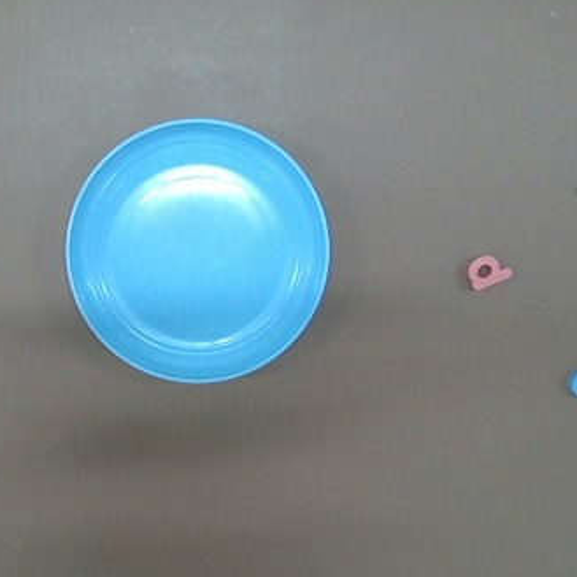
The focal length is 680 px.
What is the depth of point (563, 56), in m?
0.499
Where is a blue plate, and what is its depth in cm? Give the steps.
Position in the image: (199, 241)
Endpoints: (67, 250), (328, 250)
Apparent size = 328 − 67 = 261 px
Real size ≈ 19.7 cm
Depth = focal length × real size ÷ apparent size = 680 × 19.7 ÷ 261 = 51.3 cm
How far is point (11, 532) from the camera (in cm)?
58.9
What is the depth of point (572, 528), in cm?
59.5
